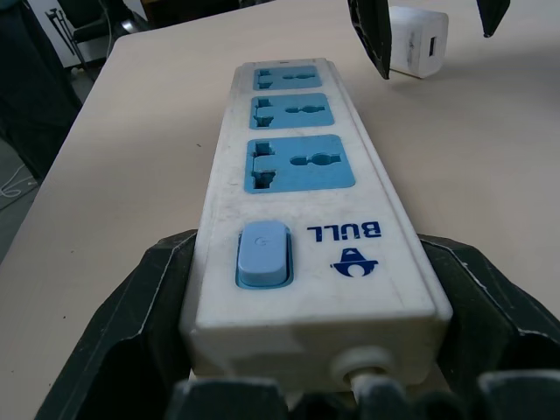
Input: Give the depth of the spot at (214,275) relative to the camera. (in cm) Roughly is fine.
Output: 7 cm
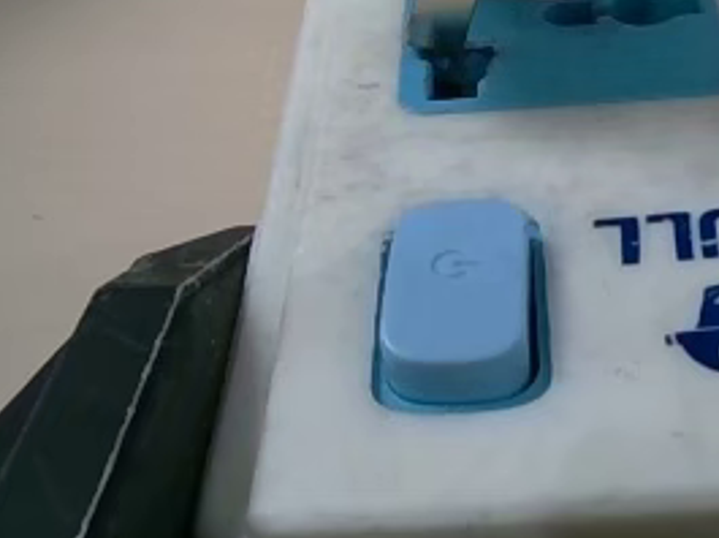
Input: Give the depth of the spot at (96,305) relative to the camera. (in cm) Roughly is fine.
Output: 8 cm
